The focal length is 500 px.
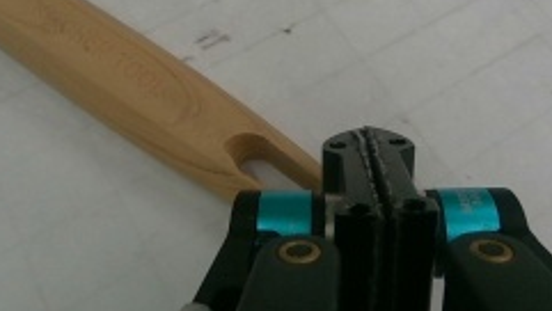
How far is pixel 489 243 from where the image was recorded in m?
0.060

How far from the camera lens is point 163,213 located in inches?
4.70

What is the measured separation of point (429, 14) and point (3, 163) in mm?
119

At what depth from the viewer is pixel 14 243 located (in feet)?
0.390

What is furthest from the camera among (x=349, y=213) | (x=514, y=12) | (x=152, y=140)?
(x=514, y=12)

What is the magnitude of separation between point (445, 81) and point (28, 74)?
0.112 m

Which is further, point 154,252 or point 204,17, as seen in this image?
point 204,17

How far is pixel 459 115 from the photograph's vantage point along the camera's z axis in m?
0.125

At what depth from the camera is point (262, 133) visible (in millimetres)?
110

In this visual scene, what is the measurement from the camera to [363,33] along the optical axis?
0.137 m

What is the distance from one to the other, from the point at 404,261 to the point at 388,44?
0.083m

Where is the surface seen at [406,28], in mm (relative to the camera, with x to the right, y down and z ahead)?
(37, -36, 137)

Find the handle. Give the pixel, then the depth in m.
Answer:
(90, 60), 0.116 m

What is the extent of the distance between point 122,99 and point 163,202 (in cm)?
2.6

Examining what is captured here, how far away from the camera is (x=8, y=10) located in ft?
0.400

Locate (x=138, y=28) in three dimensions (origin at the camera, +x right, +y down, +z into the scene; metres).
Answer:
(-0.038, -0.036, 0.142)

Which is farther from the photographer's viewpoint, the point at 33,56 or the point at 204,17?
the point at 204,17

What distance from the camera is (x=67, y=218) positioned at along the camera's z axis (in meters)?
0.120
